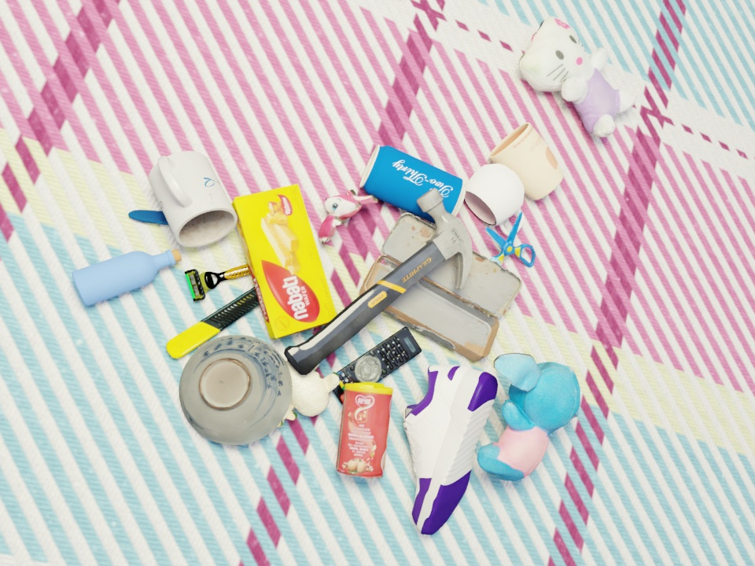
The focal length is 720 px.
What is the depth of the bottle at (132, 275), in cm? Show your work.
Edge pixels: (76, 290), (180, 255)
Real size ≈ 14.4 cm
Size in the image = √((180 - 76)² + (290 - 255)²) = 110 px
Depth = focal length · real size / size in the image = 720 · 14.4 / 110 = 94.3 cm
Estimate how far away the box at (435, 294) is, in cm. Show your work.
Edge pixels: (376, 258), (499, 326)
Real size ≈ 20.9 cm
Size in the image = √((499 - 376)² + (326 - 258)²) = 141 px
Depth = focal length · real size / size in the image = 720 · 20.9 / 141 = 106.7 cm
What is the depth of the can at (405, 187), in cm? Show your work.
Edge pixels: (366, 165), (458, 207)
Real size ≈ 15.3 cm
Size in the image = √((458 - 366)² + (207 - 165)²) = 101 px
Depth = focal length · real size / size in the image = 720 · 15.3 / 101 = 109.1 cm
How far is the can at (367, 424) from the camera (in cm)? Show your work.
Edge pixels: (368, 382), (360, 476)
Real size ≈ 13.0 cm
Size in the image = √((368 - 360)² + (476 - 382)²) = 94 px
Depth = focal length · real size / size in the image = 720 · 13.0 / 94 = 99.6 cm
